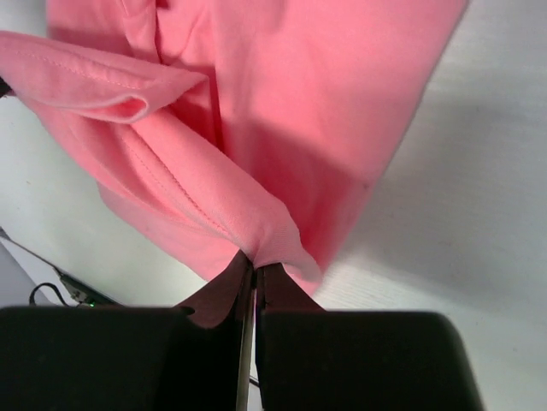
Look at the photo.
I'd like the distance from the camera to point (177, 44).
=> 6.1 in from the camera.
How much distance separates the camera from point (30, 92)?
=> 5.4 in.
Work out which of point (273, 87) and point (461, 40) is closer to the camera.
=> I'd say point (461, 40).
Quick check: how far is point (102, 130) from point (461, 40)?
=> Just about 5.7 in.
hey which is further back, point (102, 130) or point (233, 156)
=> Probably point (233, 156).
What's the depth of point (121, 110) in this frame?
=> 5.3 in.
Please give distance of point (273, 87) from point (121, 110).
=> roughly 2.5 in
